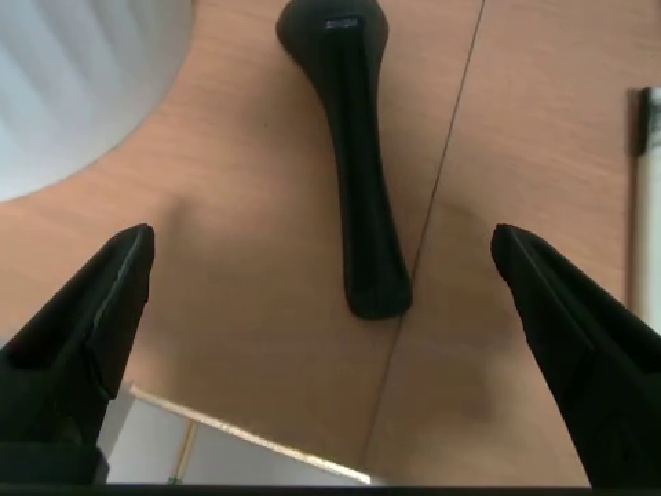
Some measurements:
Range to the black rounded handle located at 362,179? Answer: Approx. 16.4 cm.
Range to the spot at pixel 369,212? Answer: Approx. 16.0 cm.
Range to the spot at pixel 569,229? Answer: Approx. 16.9 cm.
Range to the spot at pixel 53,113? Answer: Approx. 15.0 cm.
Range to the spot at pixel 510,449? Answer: Approx. 14.0 cm.
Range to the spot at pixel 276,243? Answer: Approx. 15.9 cm.
